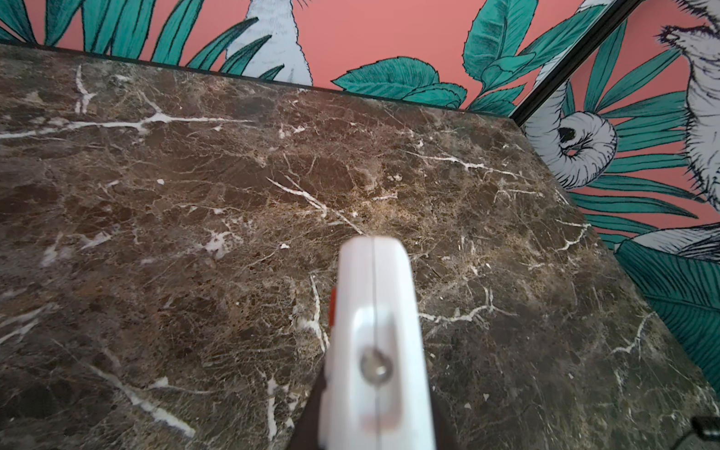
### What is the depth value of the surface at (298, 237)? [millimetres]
345

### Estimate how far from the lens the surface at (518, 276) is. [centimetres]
46.1

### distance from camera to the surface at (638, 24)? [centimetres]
58.0

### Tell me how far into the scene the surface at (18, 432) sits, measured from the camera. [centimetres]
20.5

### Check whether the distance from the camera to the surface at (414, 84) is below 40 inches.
Yes

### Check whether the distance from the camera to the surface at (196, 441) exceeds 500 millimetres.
No

